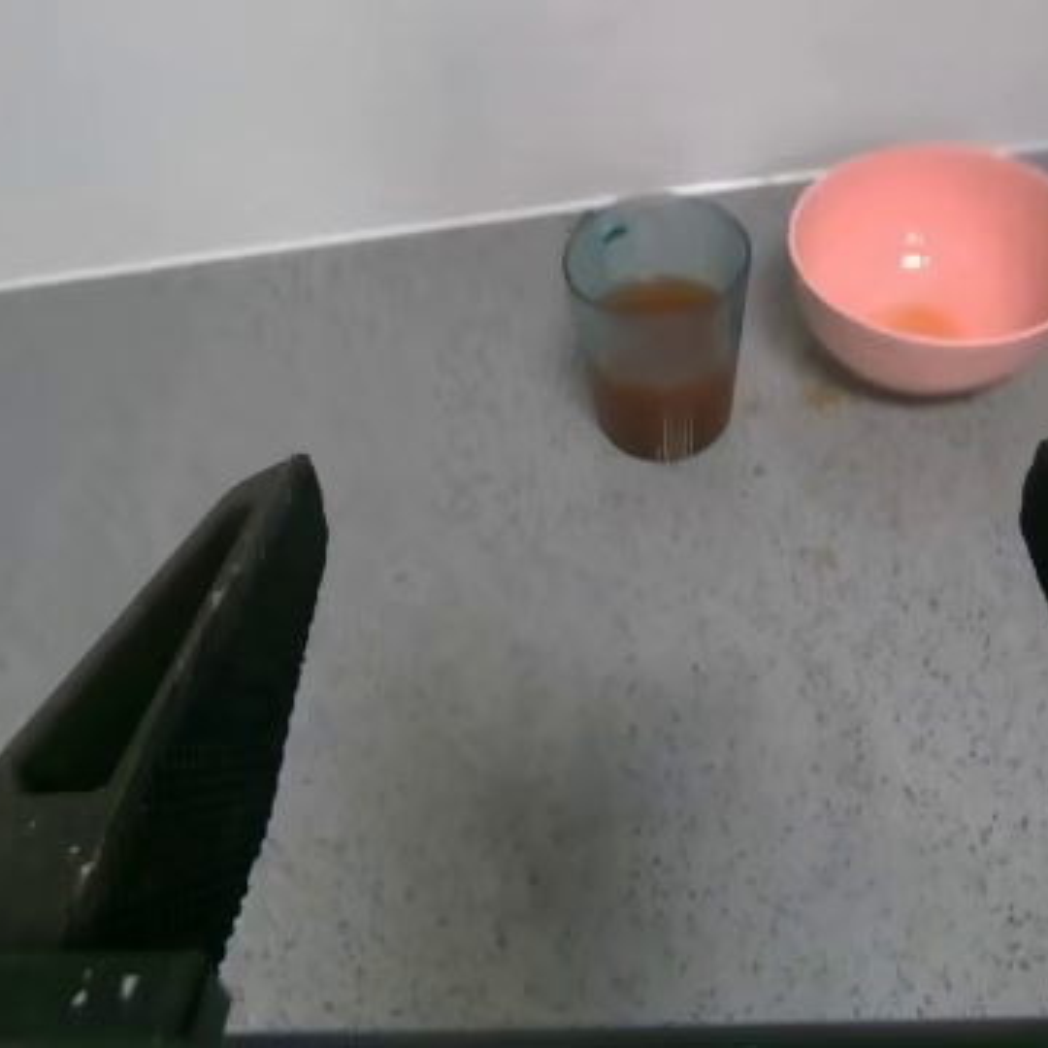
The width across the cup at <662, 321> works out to 7.6 centimeters.
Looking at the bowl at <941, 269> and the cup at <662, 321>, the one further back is the bowl.
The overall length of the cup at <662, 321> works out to 12.7 centimeters.
